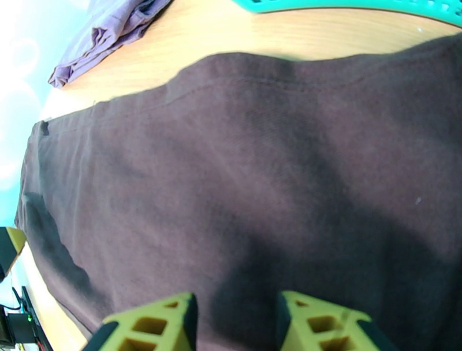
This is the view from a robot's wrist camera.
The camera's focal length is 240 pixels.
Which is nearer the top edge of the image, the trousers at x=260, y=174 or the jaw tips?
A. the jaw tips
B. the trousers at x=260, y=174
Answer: B. the trousers at x=260, y=174
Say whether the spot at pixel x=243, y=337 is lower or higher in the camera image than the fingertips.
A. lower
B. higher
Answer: A. lower
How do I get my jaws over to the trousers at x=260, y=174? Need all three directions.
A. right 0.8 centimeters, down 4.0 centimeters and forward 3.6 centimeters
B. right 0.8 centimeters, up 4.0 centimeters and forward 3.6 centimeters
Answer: B. right 0.8 centimeters, up 4.0 centimeters and forward 3.6 centimeters
